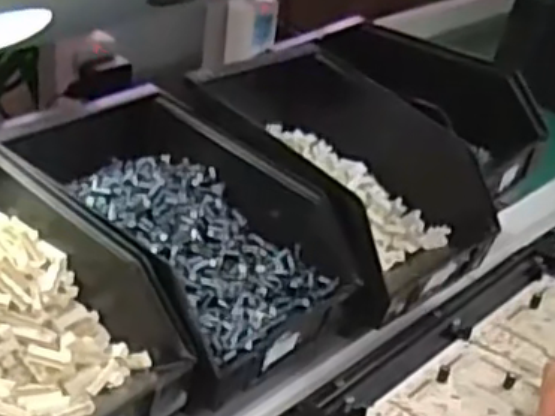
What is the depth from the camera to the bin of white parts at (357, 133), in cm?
68.8
